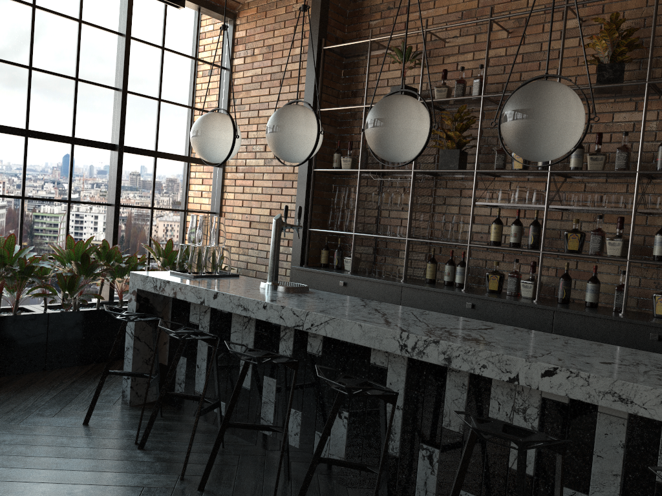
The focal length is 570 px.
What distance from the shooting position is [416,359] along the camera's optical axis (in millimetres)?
2653

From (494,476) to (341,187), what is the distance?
3.44m

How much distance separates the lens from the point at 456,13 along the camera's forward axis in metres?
4.93

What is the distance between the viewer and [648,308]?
3946 mm

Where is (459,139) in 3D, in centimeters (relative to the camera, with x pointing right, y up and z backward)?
(102, 85, -452)

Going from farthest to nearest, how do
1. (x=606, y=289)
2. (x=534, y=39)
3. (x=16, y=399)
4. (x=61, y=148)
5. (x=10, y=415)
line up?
(x=61, y=148), (x=534, y=39), (x=606, y=289), (x=16, y=399), (x=10, y=415)

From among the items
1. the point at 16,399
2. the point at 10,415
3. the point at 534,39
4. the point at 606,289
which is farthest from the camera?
the point at 534,39

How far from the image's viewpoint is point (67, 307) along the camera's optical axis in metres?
4.46

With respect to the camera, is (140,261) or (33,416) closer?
(33,416)

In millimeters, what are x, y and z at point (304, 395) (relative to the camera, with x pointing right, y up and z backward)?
(-142, -799, -3101)

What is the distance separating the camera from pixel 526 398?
232cm

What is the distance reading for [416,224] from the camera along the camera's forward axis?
486cm

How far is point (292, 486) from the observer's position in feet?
9.48

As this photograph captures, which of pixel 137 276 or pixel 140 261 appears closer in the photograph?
pixel 137 276

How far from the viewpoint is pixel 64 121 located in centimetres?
499

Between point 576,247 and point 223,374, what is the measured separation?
2.56 metres

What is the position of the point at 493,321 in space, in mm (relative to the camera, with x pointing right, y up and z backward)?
(1178, -536, -4155)

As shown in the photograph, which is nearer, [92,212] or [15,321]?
[15,321]

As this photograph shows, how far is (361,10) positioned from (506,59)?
1.69 metres

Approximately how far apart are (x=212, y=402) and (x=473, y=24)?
3699 mm

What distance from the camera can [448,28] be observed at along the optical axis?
498 centimetres

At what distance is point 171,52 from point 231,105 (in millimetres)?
823

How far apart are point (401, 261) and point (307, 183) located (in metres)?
1.17
